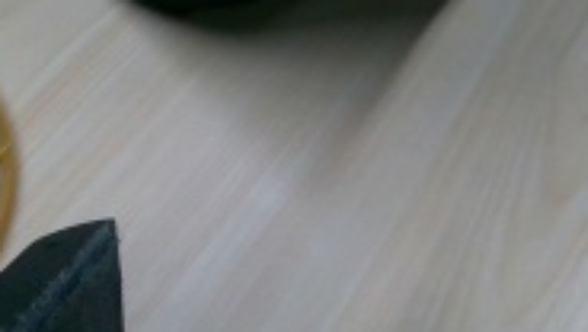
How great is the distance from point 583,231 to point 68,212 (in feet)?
0.472

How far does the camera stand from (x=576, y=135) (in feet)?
0.712

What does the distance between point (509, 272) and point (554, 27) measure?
0.107 m

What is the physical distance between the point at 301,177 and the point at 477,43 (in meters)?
0.086

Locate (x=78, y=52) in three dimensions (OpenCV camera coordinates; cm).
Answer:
(-7.0, -3.7, 23.0)

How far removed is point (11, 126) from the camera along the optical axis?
0.209 meters

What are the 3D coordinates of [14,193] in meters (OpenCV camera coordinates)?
(-0.077, 0.008, 0.192)

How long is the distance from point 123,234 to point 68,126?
0.044 m

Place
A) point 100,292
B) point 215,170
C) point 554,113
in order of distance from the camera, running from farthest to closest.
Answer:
point 554,113 > point 215,170 > point 100,292

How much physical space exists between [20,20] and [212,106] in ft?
0.251

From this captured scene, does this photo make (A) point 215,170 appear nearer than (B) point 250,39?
Yes

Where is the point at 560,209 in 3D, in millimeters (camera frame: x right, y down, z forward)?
(77, 13, 199)

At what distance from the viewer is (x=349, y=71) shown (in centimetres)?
23.0

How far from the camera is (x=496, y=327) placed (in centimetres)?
17.4

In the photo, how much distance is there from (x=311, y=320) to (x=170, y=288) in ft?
0.122

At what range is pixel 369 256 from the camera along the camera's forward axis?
18.5 centimetres

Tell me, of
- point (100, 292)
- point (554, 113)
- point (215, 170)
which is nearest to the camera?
point (100, 292)

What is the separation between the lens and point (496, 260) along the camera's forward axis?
18.7cm

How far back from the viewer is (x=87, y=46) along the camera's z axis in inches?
9.11

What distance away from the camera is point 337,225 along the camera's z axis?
0.628 ft

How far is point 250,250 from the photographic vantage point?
0.185m

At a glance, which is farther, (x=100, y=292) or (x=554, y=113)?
(x=554, y=113)

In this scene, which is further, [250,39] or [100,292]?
[250,39]
